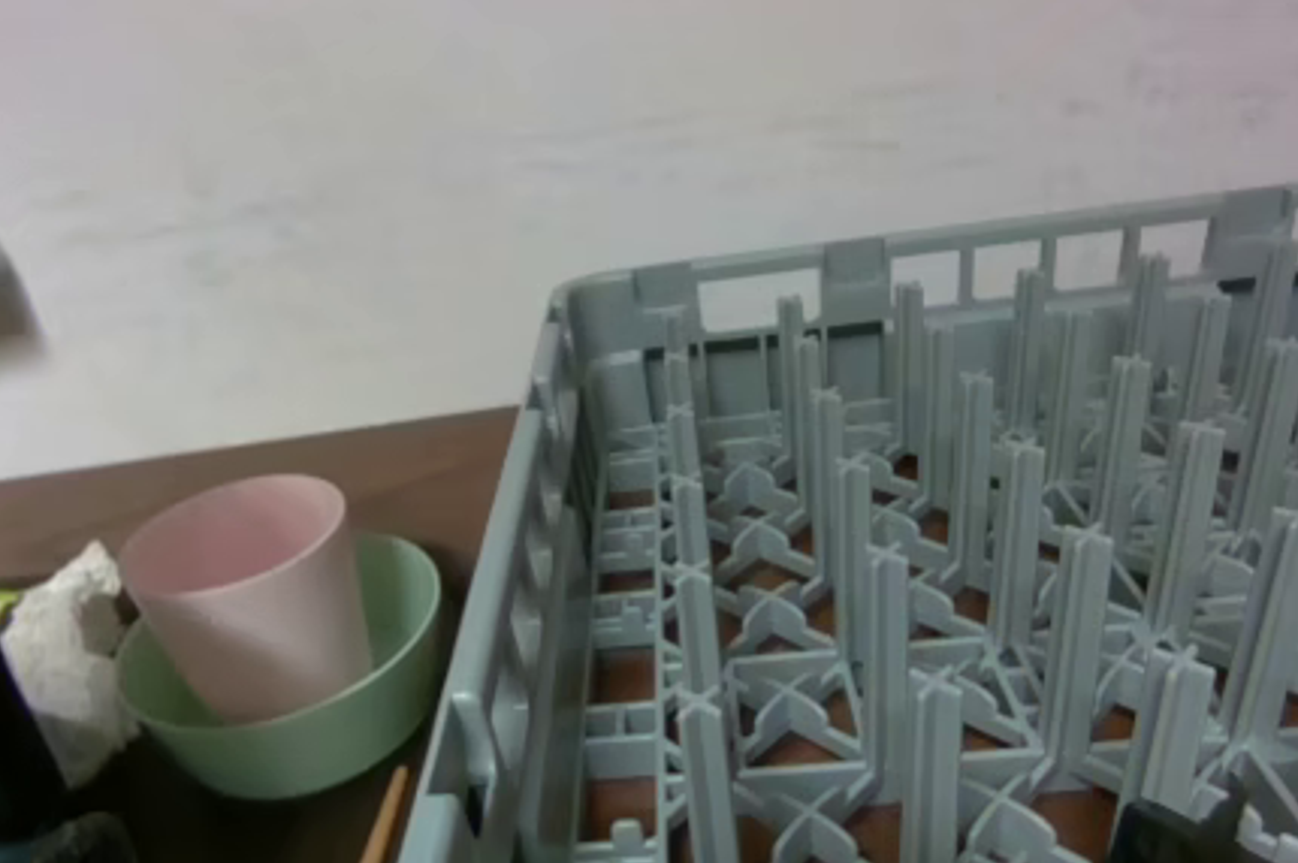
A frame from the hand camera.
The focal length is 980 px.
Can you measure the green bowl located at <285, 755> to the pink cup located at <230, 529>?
Approx. 0.087 m
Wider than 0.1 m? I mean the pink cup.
Nope
